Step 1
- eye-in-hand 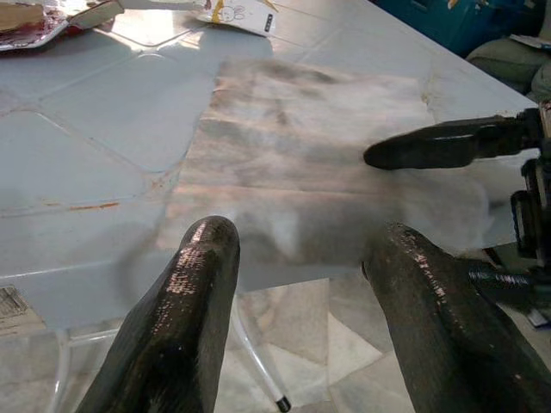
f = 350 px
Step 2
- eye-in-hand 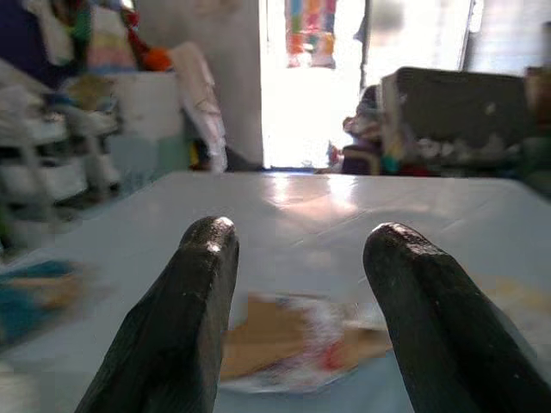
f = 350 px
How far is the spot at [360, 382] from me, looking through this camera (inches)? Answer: approx. 9.9 inches
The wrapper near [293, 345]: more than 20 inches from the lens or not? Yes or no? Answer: no
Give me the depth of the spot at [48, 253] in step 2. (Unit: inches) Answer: approx. 17.5 inches
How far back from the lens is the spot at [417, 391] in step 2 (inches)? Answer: approx. 2.8 inches
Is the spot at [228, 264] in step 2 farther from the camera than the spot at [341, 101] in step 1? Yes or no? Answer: no
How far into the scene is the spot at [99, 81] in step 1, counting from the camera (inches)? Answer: approx. 9.4 inches
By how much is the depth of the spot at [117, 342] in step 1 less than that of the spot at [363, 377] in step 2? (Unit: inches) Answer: 7.7 inches
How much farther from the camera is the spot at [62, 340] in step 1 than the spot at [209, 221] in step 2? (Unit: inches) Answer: 24.3 inches
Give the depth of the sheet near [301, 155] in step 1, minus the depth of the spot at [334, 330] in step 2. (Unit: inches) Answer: -3.2 inches
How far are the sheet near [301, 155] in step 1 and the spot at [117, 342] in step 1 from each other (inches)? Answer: approx. 6.1 inches
